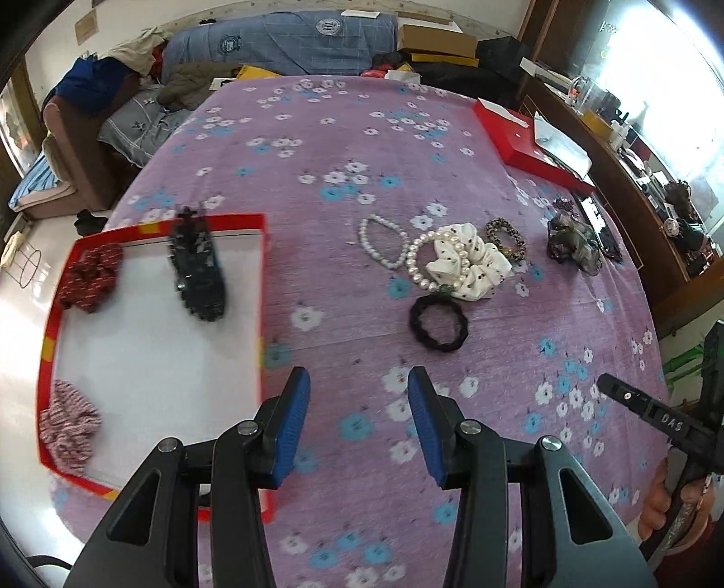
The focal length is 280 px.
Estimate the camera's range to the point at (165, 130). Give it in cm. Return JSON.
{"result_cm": 90.9}
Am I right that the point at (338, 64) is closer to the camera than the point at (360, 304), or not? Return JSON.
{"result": false}
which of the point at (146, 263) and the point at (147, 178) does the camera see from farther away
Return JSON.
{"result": "point at (147, 178)"}
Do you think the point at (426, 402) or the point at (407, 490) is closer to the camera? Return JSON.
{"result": "point at (426, 402)"}
